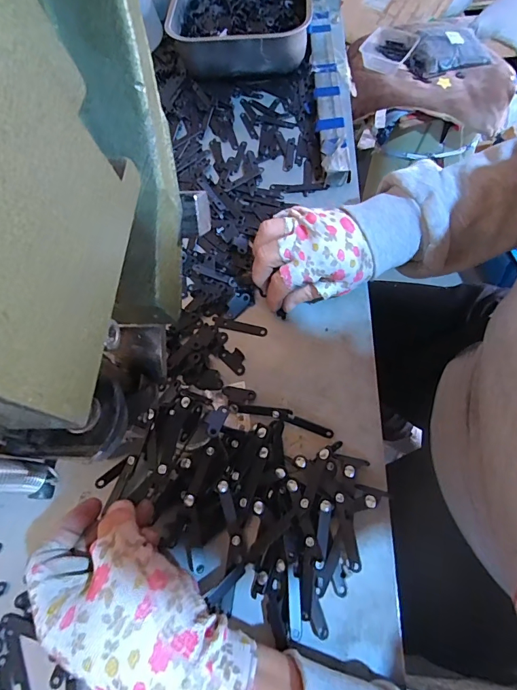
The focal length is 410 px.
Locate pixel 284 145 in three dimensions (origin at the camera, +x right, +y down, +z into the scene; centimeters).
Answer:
(3.1, -23.5, 44.9)

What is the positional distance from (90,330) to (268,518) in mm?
229

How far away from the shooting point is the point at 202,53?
46.5cm

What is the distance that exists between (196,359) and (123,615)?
19.1 centimetres

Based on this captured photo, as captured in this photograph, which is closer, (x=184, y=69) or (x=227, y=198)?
(x=227, y=198)

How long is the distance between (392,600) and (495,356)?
19.0cm

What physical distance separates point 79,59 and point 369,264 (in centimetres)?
25.0

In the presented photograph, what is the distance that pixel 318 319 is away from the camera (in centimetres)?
37.2

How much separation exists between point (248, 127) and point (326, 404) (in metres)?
0.347

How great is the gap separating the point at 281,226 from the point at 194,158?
0.190 metres

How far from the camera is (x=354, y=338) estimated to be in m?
0.360

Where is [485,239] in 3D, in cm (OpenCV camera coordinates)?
(20.5, -9.5, 34.0)

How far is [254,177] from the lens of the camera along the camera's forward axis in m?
0.434

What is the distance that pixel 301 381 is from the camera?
1.165 ft

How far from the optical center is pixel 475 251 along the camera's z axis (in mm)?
351

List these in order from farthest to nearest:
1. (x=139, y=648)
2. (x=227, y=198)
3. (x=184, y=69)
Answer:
(x=184, y=69)
(x=227, y=198)
(x=139, y=648)

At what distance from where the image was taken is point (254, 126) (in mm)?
469

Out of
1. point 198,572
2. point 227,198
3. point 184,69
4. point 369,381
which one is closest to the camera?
point 198,572

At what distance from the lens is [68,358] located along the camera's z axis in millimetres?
114

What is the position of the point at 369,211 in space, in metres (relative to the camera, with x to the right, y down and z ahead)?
(0.098, -0.117, 0.335)

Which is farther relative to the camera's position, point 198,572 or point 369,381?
point 369,381

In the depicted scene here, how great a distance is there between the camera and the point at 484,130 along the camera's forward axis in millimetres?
866

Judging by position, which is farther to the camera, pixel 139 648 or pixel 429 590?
pixel 429 590
